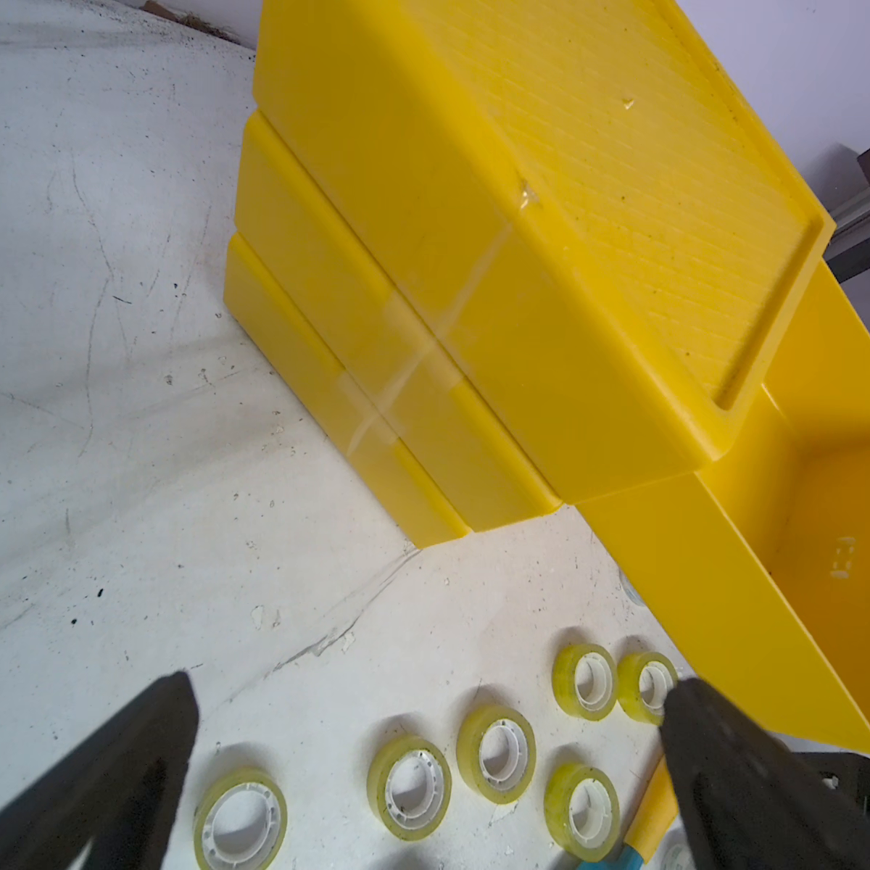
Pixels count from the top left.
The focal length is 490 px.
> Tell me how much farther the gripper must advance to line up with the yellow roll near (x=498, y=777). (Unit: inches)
4.6
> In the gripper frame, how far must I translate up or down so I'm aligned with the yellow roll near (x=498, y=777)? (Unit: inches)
down 9.1
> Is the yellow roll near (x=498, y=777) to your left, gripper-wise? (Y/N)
N.
